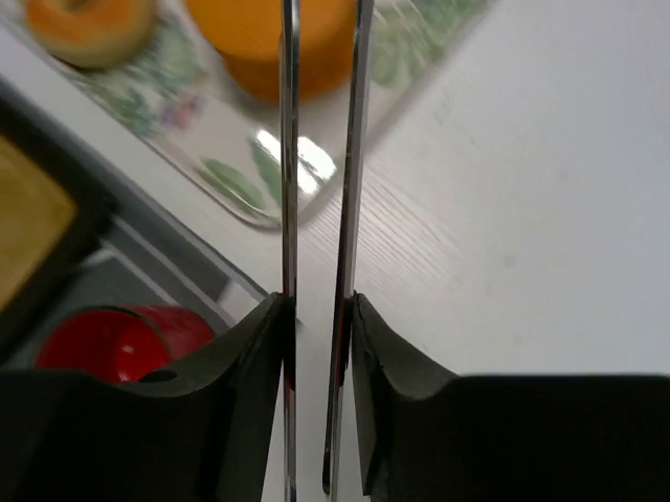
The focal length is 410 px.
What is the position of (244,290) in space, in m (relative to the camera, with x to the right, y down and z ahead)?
(-0.068, 0.025, 0.308)

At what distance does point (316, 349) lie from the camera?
31.5 centimetres

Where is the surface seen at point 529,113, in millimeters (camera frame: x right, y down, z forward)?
(151, -112, 316)

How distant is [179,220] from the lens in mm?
322

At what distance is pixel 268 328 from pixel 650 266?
12.63 inches

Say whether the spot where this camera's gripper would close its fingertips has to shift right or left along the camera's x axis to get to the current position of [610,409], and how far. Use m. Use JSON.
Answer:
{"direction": "right", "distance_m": 0.028}

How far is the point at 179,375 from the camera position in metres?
0.075

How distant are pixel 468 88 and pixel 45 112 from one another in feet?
1.135

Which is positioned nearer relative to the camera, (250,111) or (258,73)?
(258,73)

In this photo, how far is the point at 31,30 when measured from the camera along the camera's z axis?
0.997 ft

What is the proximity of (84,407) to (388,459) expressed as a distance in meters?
0.044

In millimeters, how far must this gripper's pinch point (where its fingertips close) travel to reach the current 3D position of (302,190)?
184

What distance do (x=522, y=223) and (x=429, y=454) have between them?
0.299 meters

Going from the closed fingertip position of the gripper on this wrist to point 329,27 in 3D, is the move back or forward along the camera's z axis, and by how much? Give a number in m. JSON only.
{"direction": "forward", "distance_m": 0.091}

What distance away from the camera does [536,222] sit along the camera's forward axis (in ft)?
1.023

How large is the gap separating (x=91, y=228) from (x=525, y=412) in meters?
0.339

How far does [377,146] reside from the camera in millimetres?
320

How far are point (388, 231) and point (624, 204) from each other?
0.592 ft

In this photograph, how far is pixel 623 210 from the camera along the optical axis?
30.9cm

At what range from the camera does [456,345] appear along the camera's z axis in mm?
310

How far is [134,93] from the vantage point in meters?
0.329

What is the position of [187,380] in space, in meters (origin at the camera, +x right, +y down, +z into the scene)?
(-0.026, 0.022, 0.072)

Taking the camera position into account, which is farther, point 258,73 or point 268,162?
point 268,162

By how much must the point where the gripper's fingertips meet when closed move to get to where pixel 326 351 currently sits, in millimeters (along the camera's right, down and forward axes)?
(-1, 56, 165)

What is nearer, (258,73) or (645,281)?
(258,73)
